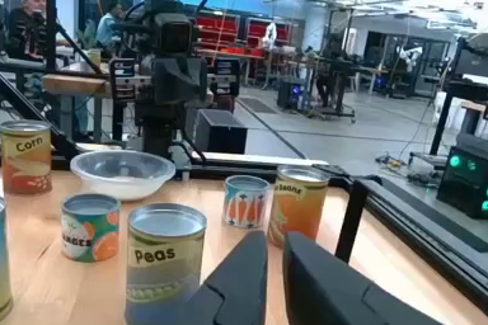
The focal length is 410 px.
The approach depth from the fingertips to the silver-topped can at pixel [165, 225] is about 0.211 m.
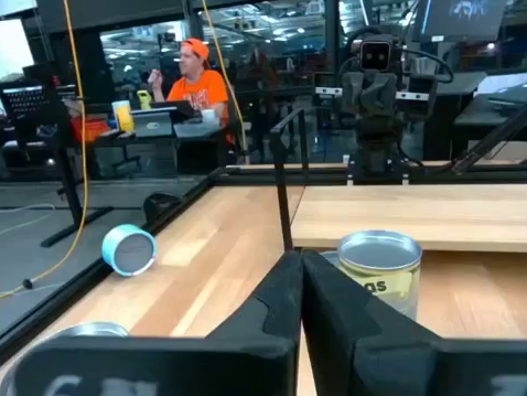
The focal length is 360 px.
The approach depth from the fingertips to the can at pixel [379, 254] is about 0.159 m.
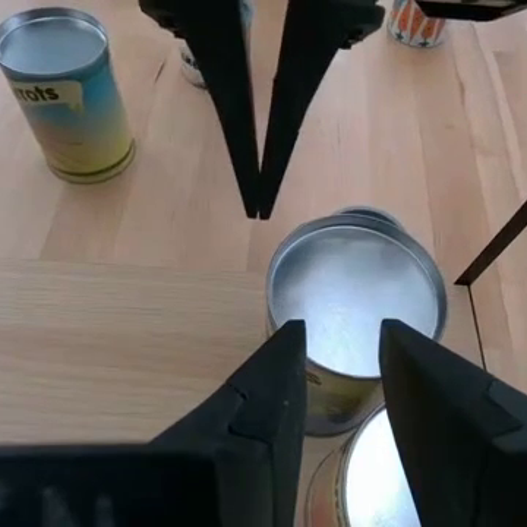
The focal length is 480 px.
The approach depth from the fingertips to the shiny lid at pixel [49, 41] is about 0.228 m.
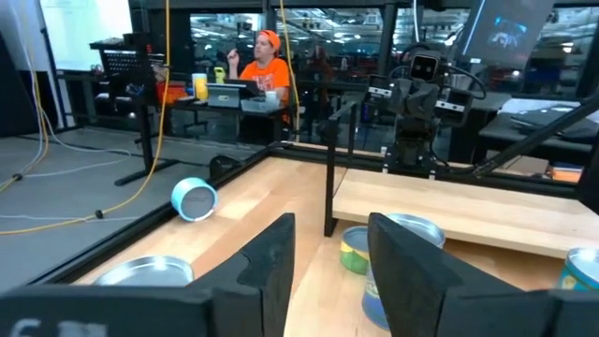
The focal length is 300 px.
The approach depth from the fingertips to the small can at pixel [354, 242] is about 0.251 m.
